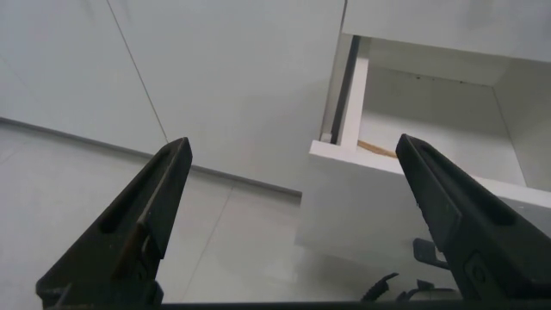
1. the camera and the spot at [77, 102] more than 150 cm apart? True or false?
false
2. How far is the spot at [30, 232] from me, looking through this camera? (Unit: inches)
27.4
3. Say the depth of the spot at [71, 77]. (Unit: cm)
58.4
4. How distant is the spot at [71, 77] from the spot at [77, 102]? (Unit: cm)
7.5
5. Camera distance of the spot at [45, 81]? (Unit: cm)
62.0
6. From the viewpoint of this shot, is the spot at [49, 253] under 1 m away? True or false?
true
